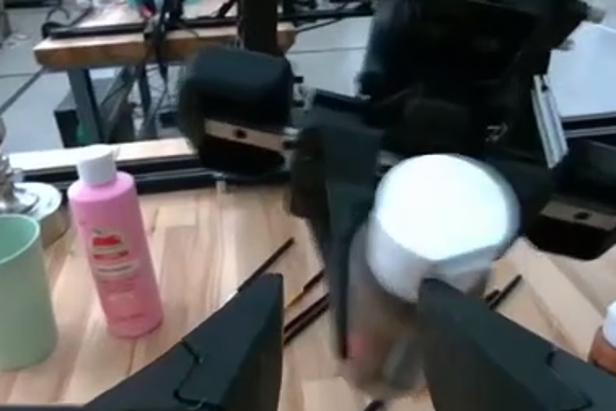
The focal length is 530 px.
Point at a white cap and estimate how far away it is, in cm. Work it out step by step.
Position in the image: (442, 222)
Edges: (369, 228), (515, 228)
Span in pixels = 515 - 369 = 146 px
Actual span ≈ 3.0 cm
Distance = focal length · actual span / span in pixels = 530 · 3.0 / 146 = 10.9 cm
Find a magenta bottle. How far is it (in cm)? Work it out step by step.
Position in the image: (101, 194)
Edges: (83, 248), (145, 234)
Span in pixels = √((145 - 83)² + (248 - 234)²) = 64 px
Actual span ≈ 4.8 cm
Distance = focal length · actual span / span in pixels = 530 · 4.8 / 64 = 39.8 cm
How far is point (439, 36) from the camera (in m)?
0.18
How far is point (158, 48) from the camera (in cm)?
156.8
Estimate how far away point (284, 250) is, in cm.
56.2
